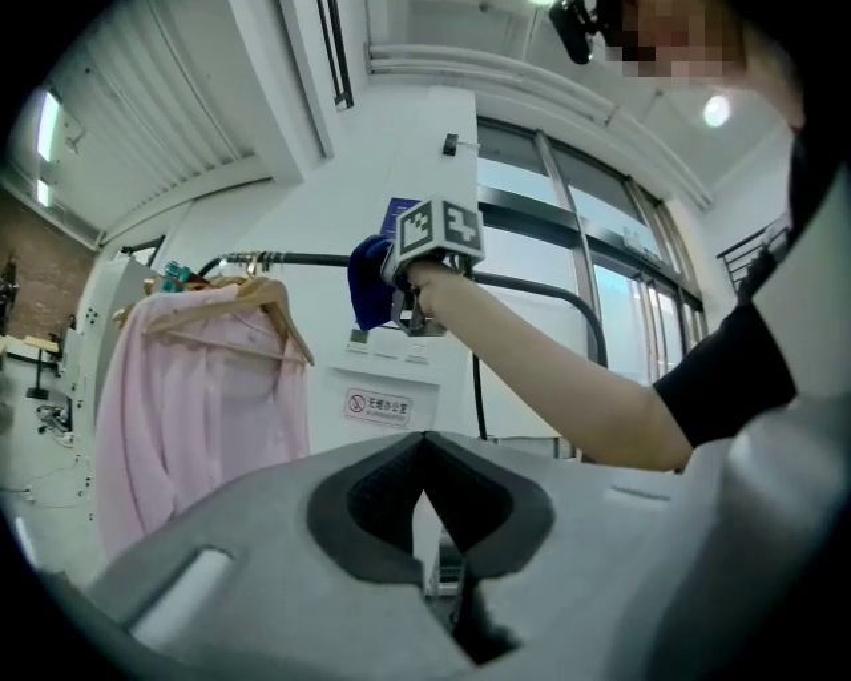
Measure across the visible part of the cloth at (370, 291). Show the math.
Real size ≈ 14.3 cm
Edges: (368, 237), (373, 328)
Size in pixels = sqrt((373 - 368)^2 + (328 - 237)^2) = 91 px
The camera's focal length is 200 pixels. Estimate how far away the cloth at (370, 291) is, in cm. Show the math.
Depth = focal length * real size / size in pixels = 200 * 14.3 / 91 = 31.4 cm
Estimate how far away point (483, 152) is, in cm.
169.1
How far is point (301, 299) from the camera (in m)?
0.757
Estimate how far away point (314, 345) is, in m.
0.718
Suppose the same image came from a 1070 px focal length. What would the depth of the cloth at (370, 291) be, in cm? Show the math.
Depth = focal length * real size / size in pixels = 1070 * 14.3 / 91 = 168.1 cm
